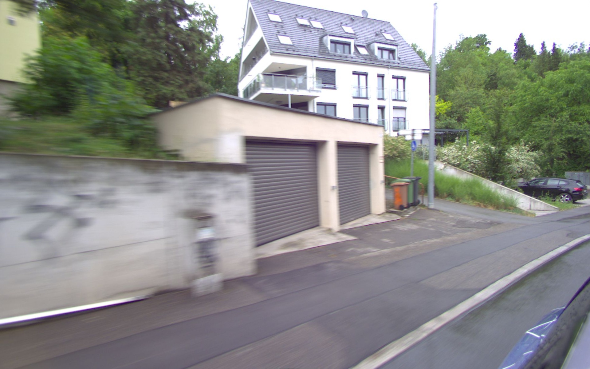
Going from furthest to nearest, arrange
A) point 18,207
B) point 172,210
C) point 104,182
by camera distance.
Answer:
point 172,210 → point 104,182 → point 18,207

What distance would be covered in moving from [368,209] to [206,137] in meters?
6.60

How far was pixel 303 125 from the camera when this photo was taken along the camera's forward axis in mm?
6735

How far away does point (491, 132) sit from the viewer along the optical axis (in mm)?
19121

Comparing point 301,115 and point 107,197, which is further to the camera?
point 301,115

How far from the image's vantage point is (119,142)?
563cm

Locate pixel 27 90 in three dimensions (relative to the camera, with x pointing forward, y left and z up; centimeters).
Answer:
(869, 752, 249)

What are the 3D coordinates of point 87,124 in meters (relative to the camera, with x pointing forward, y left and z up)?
(6.20, 4.15, 1.10)

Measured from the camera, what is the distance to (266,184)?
624 cm

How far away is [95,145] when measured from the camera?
4.95 m

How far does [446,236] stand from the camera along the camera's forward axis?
778cm

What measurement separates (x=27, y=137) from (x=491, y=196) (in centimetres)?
1608

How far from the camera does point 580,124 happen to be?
84.4ft

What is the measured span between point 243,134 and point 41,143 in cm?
323

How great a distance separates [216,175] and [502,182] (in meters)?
20.4

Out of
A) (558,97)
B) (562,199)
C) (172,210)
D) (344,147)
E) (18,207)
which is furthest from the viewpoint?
(558,97)

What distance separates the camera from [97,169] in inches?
127

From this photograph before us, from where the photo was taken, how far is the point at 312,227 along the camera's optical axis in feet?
24.7

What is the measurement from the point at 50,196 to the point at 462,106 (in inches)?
2317

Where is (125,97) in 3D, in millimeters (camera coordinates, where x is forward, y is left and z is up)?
(6602, 3586, 1727)

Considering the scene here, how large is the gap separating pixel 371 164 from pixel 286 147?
451cm

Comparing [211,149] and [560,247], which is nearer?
[211,149]

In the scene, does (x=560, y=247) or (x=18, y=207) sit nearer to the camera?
(x=18, y=207)
